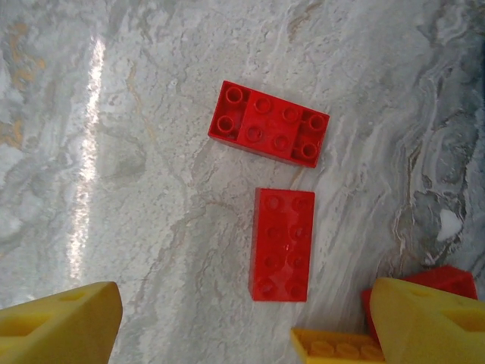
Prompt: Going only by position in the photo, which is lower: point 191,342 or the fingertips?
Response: Point 191,342.

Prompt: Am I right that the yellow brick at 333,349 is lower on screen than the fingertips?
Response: Yes.

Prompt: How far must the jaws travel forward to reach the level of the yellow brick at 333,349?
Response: 0.046 meters.

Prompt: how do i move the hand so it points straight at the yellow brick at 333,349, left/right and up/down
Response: Right: 0.053 meters, down: 0.092 meters.

